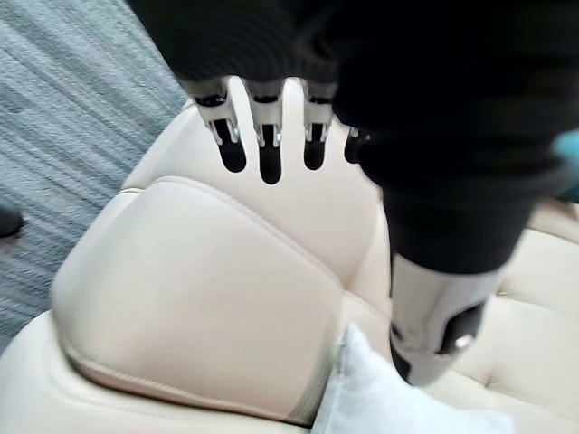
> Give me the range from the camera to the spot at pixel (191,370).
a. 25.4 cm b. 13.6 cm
a. 25.4 cm
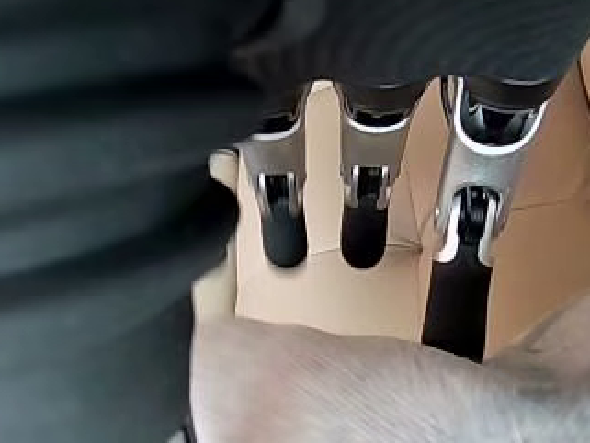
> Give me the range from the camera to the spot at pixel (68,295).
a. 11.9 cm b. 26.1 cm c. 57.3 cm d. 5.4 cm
d. 5.4 cm
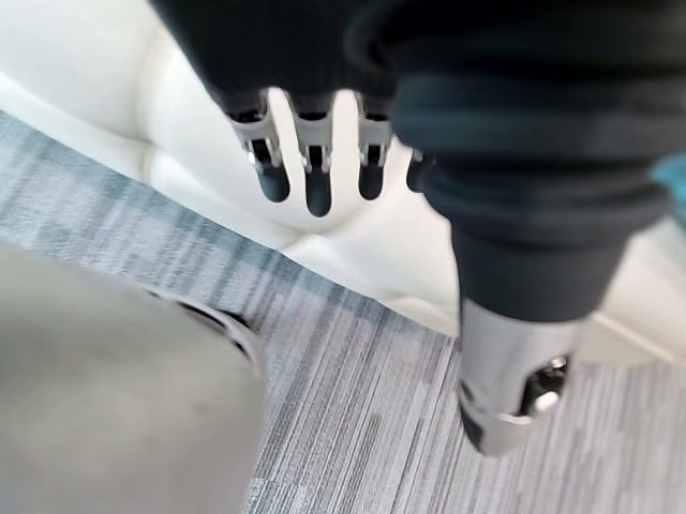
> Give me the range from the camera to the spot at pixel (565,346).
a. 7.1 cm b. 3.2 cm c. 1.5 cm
a. 7.1 cm
